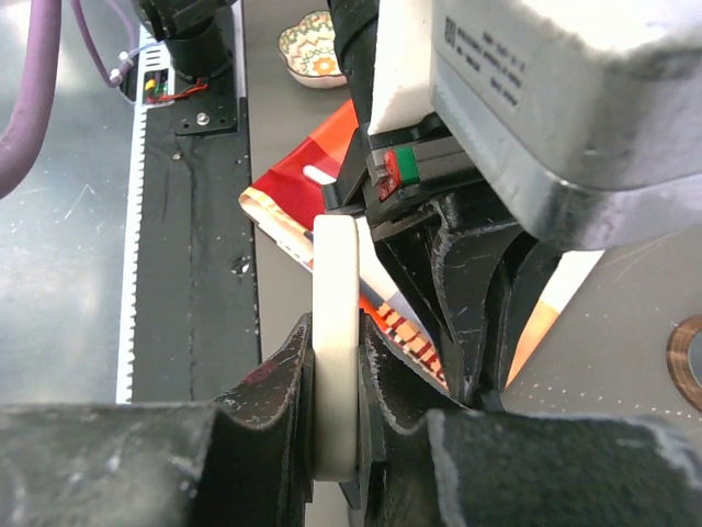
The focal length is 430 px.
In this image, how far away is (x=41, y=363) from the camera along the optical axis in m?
0.387

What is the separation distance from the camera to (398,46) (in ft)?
0.246

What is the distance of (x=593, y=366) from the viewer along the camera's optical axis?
373 mm

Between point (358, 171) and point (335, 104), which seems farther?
point (335, 104)

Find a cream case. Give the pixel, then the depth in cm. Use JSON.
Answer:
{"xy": [336, 329], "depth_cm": 10.9}

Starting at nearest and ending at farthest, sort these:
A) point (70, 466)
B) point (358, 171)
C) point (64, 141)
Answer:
point (70, 466), point (358, 171), point (64, 141)

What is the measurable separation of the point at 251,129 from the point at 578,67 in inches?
18.76

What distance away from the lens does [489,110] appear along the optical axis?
0.200 ft

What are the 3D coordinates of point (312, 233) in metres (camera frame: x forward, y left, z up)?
(0.403, 0.036, 0.032)

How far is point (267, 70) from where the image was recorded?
50.8 centimetres

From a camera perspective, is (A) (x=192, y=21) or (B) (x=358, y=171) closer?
(B) (x=358, y=171)

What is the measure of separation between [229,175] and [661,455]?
463mm

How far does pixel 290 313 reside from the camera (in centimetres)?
40.1

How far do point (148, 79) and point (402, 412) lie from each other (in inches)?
22.04

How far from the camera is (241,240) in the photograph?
42.7cm

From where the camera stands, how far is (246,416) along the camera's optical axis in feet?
0.225

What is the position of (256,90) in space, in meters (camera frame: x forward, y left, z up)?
(0.498, 0.110, 0.206)

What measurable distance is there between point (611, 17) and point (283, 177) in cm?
41.8
